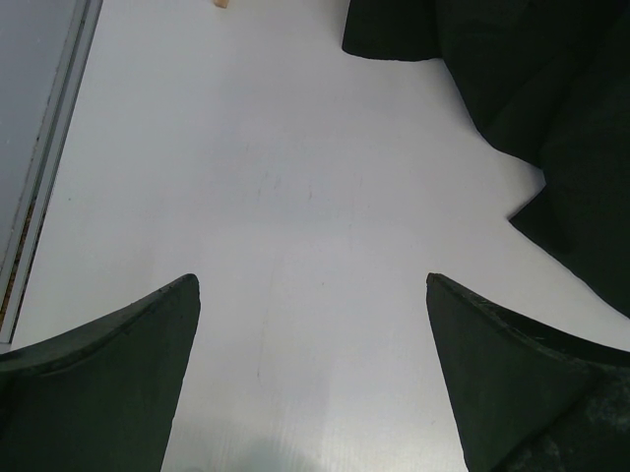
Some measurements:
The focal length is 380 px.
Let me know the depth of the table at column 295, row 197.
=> Approx. 365 mm.
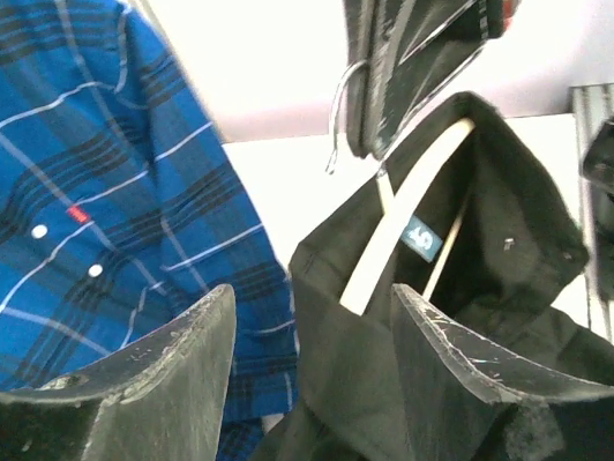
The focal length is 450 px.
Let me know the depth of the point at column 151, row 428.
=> Approx. 74 mm.
